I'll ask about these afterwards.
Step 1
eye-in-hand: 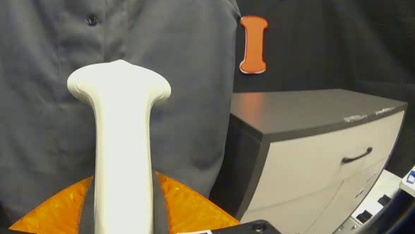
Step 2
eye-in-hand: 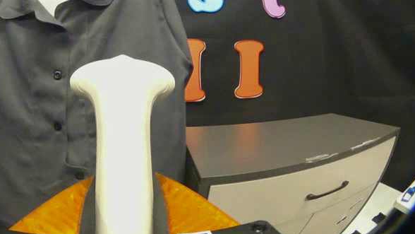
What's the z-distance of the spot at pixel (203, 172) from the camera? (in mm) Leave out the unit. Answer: 360
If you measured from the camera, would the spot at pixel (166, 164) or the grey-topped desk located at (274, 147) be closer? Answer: spot at pixel (166, 164)
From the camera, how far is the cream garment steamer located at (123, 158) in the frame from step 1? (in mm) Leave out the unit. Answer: 115
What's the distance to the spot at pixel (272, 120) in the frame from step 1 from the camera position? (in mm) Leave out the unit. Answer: 397
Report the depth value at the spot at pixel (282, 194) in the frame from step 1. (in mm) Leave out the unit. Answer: 399
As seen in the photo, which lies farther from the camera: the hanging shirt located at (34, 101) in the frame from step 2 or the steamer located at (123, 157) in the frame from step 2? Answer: hanging shirt
